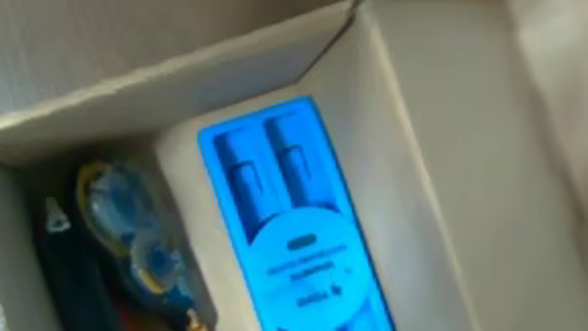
**Is the spot at pixel 344,37 or is the spot at pixel 259,147 the farther one from the camera?**
The spot at pixel 259,147, by depth.

**Is the spot at pixel 574,9 or is the spot at pixel 511,315 the farther one from the camera?**
The spot at pixel 574,9, by depth.

**Give me the range from the camera to the spot at pixel 135,171.**
Somewhere near 10.9 inches.

**What's the camera's distance to the spot at pixel 92,204?**
Its depth is about 10.1 inches.

**How far does the camera sit from the spot at pixel 298,248?**
Looks like 10.9 inches.

**Between the spot at pixel 135,171 and the spot at pixel 259,147, what's the distance?**
Estimated: 2.1 inches.

**How much distance lies between the spot at pixel 92,204 and the spot at pixel 298,248, point to point?**
roughly 3.4 inches

